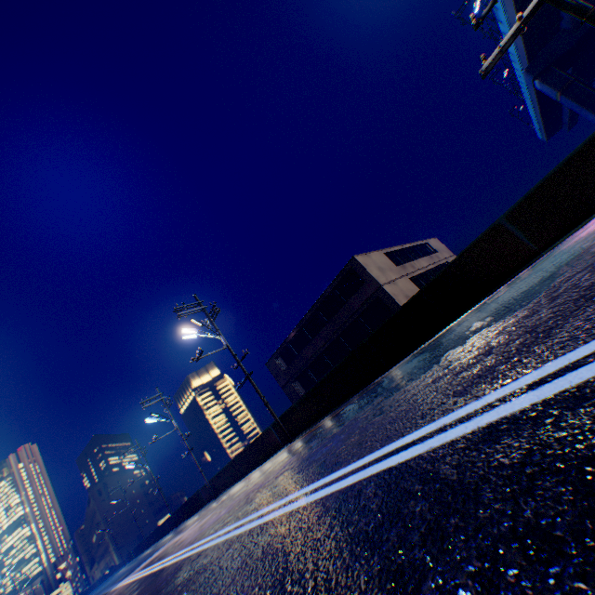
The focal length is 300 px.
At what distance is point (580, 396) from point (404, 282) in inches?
932

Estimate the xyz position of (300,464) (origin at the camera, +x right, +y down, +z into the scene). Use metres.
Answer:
(0.05, 2.80, 4.98)

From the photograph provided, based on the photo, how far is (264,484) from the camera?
6.21 m

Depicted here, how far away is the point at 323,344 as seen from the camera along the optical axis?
2597cm

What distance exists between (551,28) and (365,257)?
3004cm

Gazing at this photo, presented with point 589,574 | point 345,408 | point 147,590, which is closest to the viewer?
point 589,574

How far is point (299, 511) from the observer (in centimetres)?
242

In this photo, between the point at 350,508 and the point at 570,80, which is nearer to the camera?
the point at 350,508

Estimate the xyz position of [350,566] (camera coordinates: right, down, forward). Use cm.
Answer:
(21, 107, 118)

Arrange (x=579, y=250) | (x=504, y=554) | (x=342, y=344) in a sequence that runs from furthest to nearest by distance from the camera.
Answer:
(x=342, y=344), (x=579, y=250), (x=504, y=554)

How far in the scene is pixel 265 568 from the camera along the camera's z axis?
1.84 m

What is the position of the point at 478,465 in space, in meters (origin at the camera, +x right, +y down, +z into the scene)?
(0.71, 0.66, 1.17)

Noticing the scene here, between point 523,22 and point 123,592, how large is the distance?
1628 centimetres

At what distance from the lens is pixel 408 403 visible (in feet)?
10.2

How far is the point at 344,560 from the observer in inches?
49.5

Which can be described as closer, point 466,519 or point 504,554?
point 504,554

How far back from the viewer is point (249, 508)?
472 cm

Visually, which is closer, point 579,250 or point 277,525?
point 277,525

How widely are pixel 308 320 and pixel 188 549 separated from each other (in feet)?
71.8

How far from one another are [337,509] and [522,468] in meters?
1.25

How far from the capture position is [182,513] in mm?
28812

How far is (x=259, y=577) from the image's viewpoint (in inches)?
69.6

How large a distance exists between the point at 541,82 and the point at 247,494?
45.8 meters
